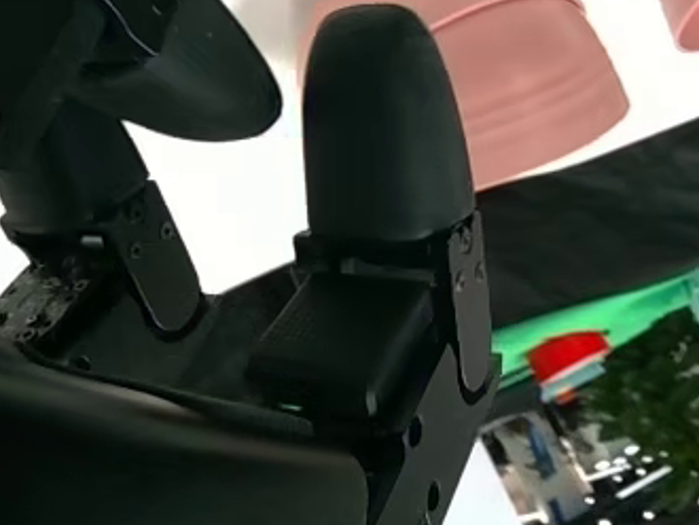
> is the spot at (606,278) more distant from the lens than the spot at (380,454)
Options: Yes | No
Yes
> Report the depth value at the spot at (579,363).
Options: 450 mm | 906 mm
906 mm
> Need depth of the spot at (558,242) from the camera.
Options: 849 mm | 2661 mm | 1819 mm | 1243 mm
849 mm
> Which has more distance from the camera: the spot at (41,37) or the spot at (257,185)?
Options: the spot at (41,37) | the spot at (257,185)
the spot at (257,185)
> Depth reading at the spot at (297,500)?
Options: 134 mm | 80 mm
80 mm
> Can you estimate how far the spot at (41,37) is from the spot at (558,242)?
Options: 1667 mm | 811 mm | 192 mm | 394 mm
811 mm
